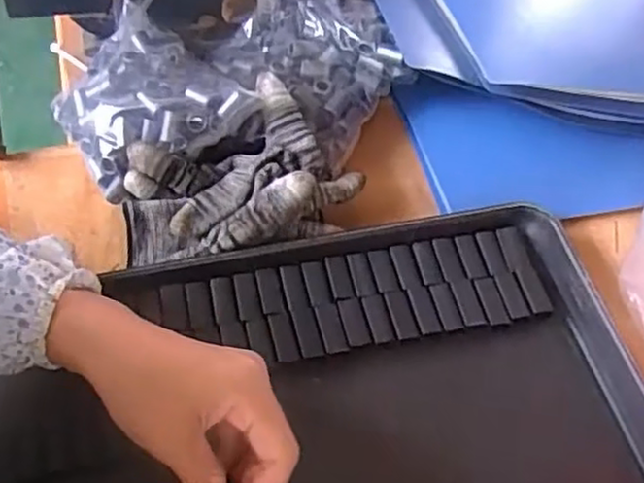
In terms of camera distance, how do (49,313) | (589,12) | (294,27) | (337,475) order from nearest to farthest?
(49,313), (337,475), (294,27), (589,12)

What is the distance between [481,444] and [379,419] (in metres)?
0.062

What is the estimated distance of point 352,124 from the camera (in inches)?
19.92

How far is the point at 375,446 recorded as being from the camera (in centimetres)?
41.7

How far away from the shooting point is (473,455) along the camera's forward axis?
42.4 cm

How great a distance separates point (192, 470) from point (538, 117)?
1.200 ft

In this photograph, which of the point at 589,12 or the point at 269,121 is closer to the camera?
the point at 269,121

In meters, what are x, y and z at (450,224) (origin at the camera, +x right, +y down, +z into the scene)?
(0.085, -0.011, 0.478)

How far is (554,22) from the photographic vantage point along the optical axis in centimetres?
63.4

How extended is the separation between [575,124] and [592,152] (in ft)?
0.092

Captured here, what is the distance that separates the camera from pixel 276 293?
43.9 cm

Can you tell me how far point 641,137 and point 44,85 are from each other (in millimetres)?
1161

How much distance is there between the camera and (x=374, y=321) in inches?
17.26

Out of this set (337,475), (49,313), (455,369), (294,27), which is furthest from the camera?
(294,27)

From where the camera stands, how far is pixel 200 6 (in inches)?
20.53

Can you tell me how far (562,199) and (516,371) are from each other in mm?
180

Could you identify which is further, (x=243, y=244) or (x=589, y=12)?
(x=589, y=12)

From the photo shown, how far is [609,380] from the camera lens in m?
0.449

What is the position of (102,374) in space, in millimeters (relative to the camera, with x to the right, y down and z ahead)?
(-110, 67, 346)

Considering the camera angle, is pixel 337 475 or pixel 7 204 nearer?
pixel 337 475

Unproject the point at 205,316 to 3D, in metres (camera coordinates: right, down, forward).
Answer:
(-0.071, 0.045, 0.424)

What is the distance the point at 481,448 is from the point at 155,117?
0.938 feet

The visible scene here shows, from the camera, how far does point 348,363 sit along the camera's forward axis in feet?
1.429
